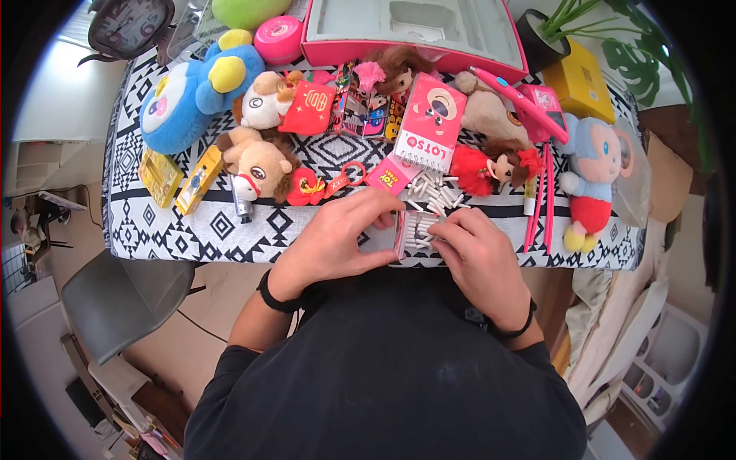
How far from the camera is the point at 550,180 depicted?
11.70 inches

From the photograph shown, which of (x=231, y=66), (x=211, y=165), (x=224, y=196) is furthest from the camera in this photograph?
(x=224, y=196)

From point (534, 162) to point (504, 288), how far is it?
0.153m

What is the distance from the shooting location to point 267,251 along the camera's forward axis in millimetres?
331

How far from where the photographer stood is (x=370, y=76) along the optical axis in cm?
22.5

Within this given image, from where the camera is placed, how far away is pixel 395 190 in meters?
0.305

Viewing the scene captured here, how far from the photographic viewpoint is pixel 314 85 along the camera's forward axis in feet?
0.846

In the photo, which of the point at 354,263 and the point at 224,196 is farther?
the point at 224,196

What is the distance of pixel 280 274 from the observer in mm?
291

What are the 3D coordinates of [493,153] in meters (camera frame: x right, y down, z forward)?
(0.177, -0.106, 0.271)

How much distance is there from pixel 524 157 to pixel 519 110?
5.11 inches

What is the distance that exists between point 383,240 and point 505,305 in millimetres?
182

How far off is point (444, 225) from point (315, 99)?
22.0 cm

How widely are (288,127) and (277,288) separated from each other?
0.684ft

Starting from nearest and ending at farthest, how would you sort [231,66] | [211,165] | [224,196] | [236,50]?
[231,66] → [236,50] → [211,165] → [224,196]

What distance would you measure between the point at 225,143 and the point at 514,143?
351mm

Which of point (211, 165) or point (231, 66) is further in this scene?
point (211, 165)

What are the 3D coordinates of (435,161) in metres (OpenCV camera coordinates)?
(0.095, -0.092, 0.289)

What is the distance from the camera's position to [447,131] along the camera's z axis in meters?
0.280

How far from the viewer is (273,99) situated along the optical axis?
0.237m

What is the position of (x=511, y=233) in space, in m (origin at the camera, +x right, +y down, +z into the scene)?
(0.237, 0.002, 0.323)

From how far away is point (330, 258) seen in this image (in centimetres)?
25.9

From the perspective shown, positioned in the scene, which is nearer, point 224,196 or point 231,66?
point 231,66
